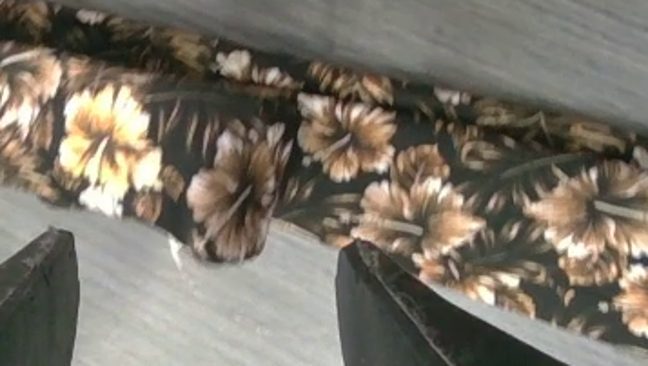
how far away is pixel <541, 182> from the camera in this shot Answer: about 0.176 m
Could you work out the distance between pixel <545, 67> and pixel <541, 211>? Answer: about 0.031 m
Kindly provide the distance between pixel <280, 363> and pixel <278, 69>. Answer: about 0.101 m
Is the separation between pixel <280, 363> and the camera under 0.1 m? (Y/N) Answer: N
Distance of pixel <541, 182> relative to pixel <215, 299>? Answer: about 0.112 m
